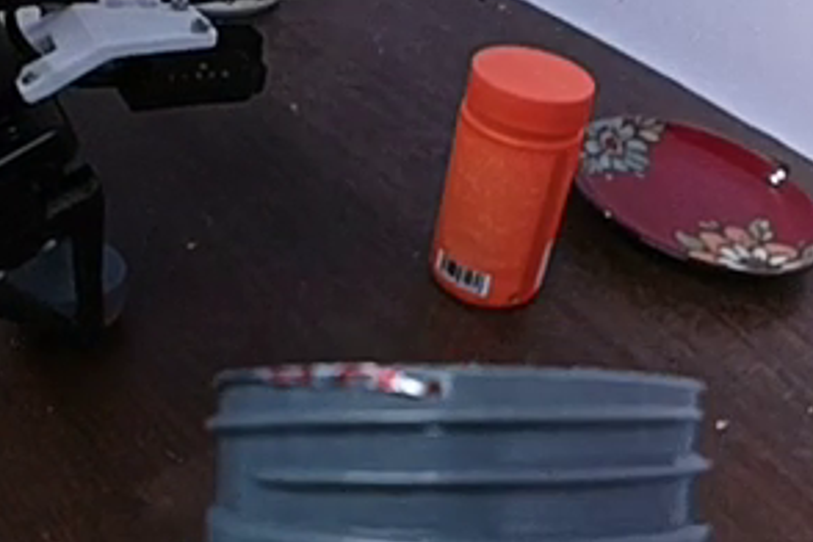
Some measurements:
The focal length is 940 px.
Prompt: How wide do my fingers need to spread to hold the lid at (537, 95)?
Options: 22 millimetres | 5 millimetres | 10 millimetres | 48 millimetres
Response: 48 millimetres

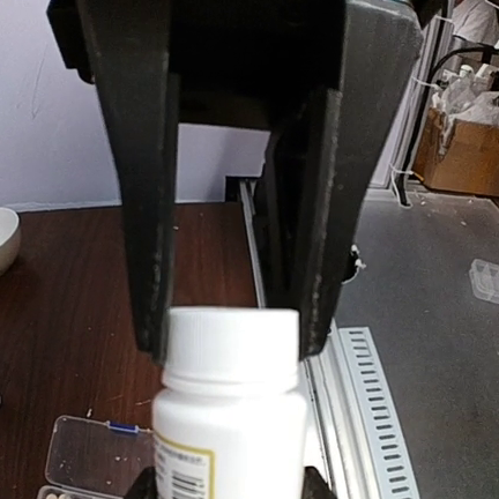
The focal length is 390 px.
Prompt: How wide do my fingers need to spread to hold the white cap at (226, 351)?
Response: 15 millimetres

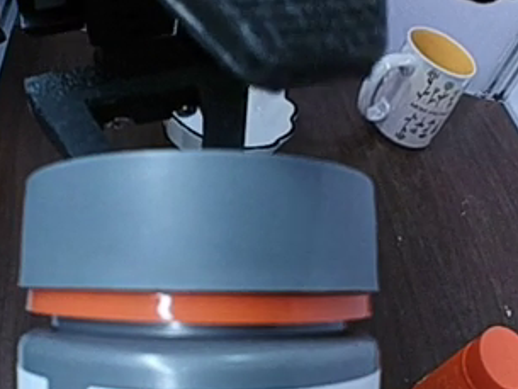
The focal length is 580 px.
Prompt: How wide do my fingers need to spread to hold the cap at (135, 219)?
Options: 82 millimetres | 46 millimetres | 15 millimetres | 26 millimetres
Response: 15 millimetres

